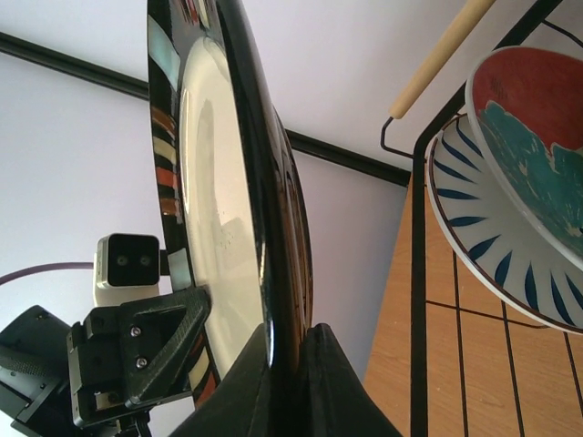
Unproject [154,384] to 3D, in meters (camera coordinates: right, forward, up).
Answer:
(-0.083, 0.215, -0.102)

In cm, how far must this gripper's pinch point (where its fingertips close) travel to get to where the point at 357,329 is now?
71.8

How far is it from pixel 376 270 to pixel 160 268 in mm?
584

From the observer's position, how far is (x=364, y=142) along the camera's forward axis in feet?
2.370

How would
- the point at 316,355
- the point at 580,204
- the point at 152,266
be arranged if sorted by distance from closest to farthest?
the point at 316,355
the point at 580,204
the point at 152,266

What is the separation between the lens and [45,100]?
695 millimetres

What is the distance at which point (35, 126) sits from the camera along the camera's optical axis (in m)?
0.686

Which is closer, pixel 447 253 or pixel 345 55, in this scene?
pixel 345 55

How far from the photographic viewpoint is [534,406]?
0.344m

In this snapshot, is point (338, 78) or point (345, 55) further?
point (338, 78)

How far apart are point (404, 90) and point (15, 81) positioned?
2.439 ft

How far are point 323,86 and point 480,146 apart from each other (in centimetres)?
39.3

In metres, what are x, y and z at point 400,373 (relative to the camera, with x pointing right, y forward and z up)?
(0.176, 0.572, -0.254)

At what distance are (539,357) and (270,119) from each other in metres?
0.412

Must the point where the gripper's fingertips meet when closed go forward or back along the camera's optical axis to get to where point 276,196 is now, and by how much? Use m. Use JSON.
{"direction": "back", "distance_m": 0.026}

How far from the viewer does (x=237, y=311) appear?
0.179 meters

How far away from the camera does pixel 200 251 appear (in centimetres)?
21.6

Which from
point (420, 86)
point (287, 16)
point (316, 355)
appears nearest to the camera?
point (316, 355)

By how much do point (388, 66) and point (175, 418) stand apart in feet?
2.306

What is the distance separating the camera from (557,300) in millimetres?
249

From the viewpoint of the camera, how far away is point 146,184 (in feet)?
2.332

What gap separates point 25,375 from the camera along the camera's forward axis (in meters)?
0.283

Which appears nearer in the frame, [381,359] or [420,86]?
[420,86]

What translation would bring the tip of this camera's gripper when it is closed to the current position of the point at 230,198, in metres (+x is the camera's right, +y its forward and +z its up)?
(-0.030, 0.072, 0.041)

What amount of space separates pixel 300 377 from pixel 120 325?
0.214m

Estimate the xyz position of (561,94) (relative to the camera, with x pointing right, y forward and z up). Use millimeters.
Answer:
(209, 272, 95)

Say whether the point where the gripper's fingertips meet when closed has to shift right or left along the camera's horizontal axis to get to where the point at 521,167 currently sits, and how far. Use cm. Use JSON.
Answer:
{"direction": "right", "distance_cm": 14.7}
